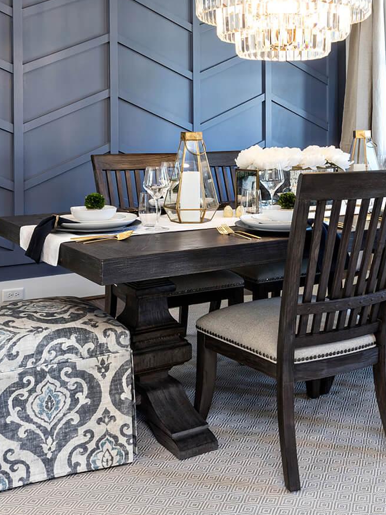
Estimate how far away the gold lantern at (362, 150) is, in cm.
308.0
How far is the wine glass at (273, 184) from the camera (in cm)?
276.0
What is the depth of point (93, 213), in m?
2.471
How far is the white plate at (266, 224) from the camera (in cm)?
233.6
